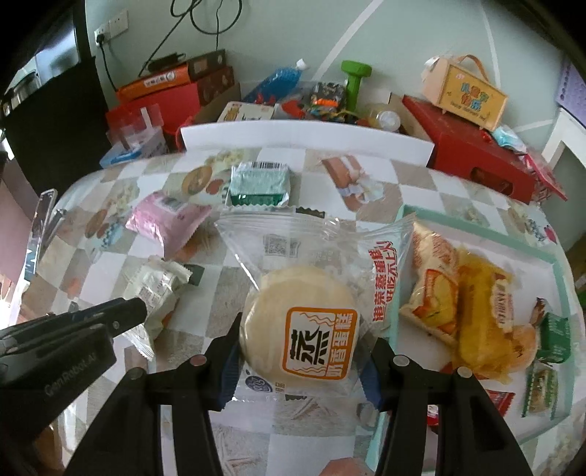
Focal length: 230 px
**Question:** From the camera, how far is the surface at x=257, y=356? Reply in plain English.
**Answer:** Roughly 8.2 cm from the viewpoint.

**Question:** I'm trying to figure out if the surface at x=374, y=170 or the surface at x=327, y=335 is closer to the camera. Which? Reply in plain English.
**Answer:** The surface at x=327, y=335 is nearer.

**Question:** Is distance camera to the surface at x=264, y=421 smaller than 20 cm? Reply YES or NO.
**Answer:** YES.

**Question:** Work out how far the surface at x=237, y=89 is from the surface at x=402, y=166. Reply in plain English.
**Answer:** That's roughly 48.0 cm.

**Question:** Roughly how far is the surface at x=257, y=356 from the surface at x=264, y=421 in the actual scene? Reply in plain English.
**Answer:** ~9.1 cm

